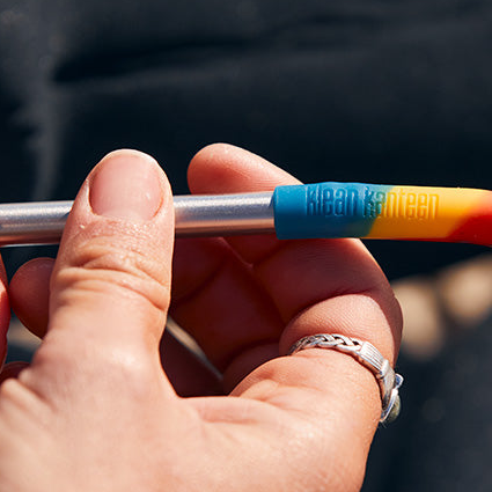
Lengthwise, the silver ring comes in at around 21 mm.
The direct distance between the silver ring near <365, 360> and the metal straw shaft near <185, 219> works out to 44 mm.
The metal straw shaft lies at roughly 217 mm from the camera.
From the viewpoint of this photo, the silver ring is 212 mm away.
